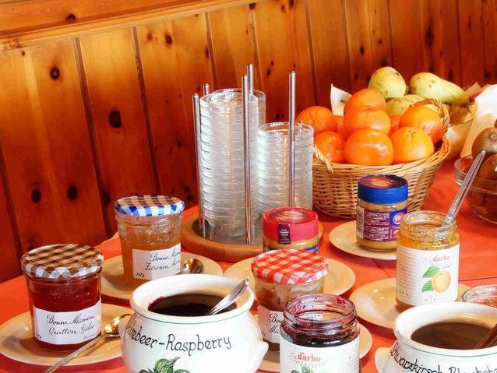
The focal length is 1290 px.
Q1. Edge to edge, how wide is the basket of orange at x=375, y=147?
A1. Around 0.21m, I'd say.

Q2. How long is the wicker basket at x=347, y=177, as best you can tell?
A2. Around 0.22m, longest side.

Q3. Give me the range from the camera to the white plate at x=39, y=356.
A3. Looks like 1.45m.

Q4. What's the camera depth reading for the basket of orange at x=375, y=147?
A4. Estimated at 1.88m.

